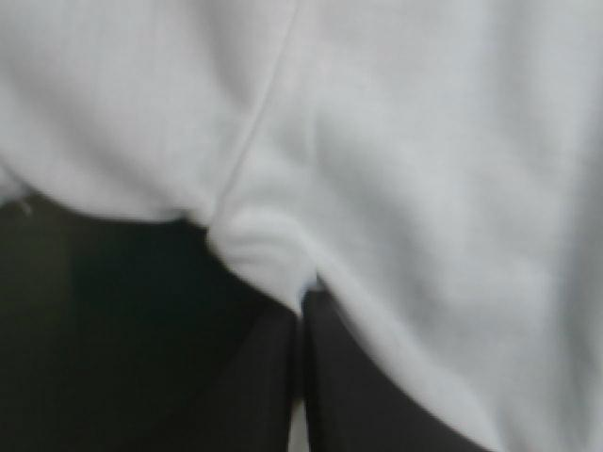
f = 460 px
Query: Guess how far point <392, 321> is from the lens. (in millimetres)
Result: 128 mm
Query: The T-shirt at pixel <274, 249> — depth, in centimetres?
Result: 11.7 cm
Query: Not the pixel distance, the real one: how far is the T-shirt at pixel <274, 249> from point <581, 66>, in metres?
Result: 0.089 m
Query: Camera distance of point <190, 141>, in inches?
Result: 4.3 in
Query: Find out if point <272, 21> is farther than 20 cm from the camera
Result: nope
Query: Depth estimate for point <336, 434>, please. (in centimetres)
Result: 6.1 cm
